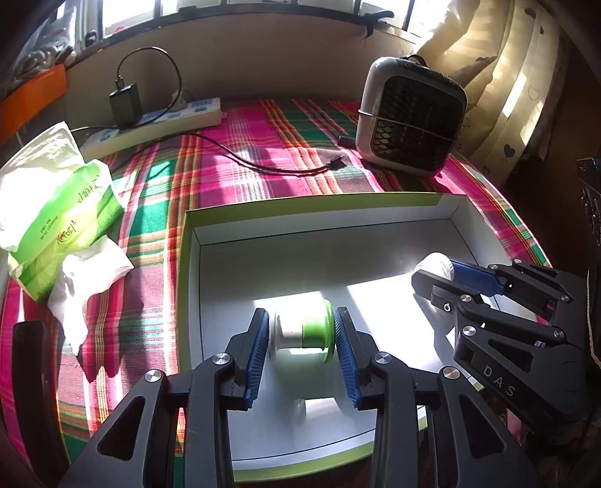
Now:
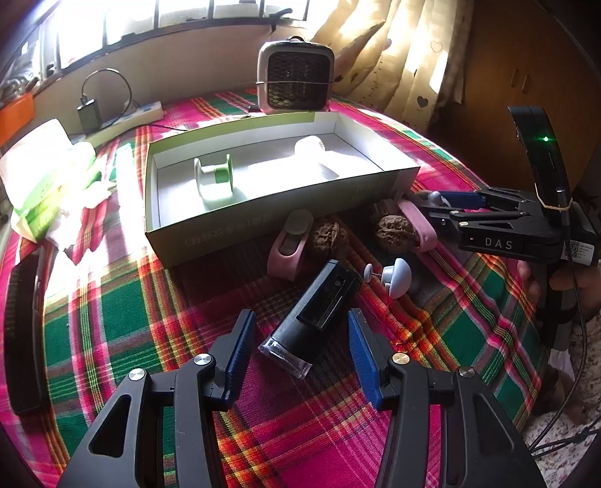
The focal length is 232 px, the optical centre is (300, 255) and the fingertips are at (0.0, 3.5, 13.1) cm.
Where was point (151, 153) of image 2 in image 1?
[193, 223]
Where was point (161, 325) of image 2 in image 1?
out of view
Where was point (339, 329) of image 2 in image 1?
out of view
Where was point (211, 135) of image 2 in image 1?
[295, 211]
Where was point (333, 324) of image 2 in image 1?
out of view
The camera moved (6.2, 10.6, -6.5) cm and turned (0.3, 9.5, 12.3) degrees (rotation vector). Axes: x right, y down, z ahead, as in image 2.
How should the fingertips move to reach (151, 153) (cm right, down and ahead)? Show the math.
In image 1: (193, 223)
Lens distortion: too large to triangulate
Depth by eye ≈ 18.4 cm
Right of the camera ≈ -15.2 cm
Down from the camera ≈ -10.4 cm
Offset = (right, down, depth) − fingertips = (-15.2, -10.4, 18.4) − (0.0, 3.5, 13.1) = (-15.2, -13.9, 5.3) cm
If I closed now, would that point be between the fingertips? no
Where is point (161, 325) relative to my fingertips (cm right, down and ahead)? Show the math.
In image 1: out of view, so can't triangulate
Depth by eye ≈ 11.6 cm
Right of the camera ≈ -8.3 cm
Down from the camera ≈ 4.2 cm
Offset = (right, down, depth) − fingertips = (-8.3, 4.2, 11.6) − (0.0, 3.5, 13.1) = (-8.3, 0.7, -1.5) cm
If I closed now, would that point be between the fingertips? no
